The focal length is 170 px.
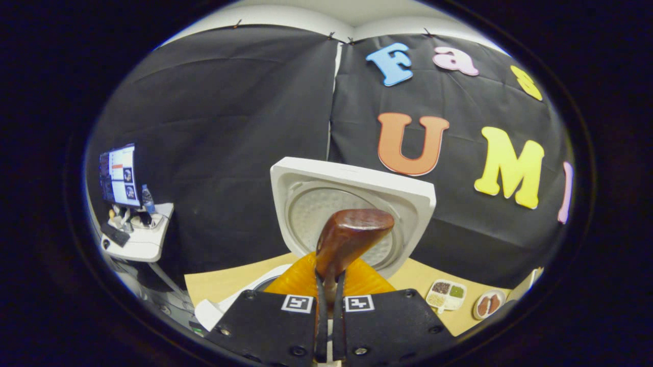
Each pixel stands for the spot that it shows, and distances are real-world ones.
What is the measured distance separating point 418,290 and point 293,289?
1.806 feet

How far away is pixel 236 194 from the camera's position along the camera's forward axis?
0.97m

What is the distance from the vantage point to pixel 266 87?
0.77 m

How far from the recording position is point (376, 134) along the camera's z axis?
69.8 cm

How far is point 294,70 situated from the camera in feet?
2.33

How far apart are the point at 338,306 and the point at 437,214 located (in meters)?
0.66

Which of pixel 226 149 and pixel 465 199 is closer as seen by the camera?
pixel 465 199

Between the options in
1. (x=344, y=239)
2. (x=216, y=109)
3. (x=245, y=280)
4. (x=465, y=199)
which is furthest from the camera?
(x=216, y=109)

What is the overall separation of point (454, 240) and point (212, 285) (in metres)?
0.94

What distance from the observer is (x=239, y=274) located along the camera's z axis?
450mm

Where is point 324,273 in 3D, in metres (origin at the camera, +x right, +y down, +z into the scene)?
(-0.002, 0.065, 0.094)

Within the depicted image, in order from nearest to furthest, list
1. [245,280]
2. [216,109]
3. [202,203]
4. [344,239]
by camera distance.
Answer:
[344,239] → [245,280] → [216,109] → [202,203]

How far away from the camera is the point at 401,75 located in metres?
0.55

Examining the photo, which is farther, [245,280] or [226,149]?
[226,149]

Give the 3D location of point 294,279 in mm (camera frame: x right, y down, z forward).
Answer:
(-22, 69, 91)

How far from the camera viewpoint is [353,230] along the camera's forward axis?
71 millimetres

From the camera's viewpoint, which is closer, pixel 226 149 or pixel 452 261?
pixel 452 261

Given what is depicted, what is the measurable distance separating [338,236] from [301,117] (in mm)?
837

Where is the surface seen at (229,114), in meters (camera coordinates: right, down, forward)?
(-0.618, -0.508, 0.787)

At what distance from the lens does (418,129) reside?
1.899 feet

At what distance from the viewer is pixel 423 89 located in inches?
20.33

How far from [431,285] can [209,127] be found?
1.39m

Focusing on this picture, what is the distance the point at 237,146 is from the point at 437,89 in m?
1.16
